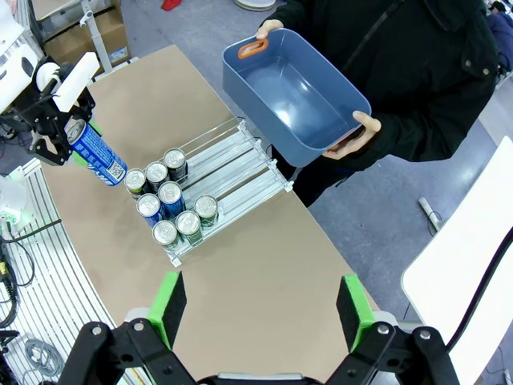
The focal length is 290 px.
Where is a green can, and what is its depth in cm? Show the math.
Location: (187, 220)
Edge pixels: (178, 229), (200, 227)
Apparent span = sqrt((200 - 178)**2 + (229 - 227)**2) = 22 px
Physical span ~ 4.6 cm
Distance = focal length * physical span / apparent span = 290 * 4.6 / 22 = 60.6 cm
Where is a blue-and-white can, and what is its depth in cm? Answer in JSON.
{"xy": [107, 166], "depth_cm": 43.2}
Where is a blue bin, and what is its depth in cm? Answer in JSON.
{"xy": [284, 84], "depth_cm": 62.6}
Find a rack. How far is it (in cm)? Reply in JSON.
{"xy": [230, 168], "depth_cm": 79.3}
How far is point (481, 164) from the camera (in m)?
2.14
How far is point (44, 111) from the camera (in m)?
0.28
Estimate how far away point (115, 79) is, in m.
0.84
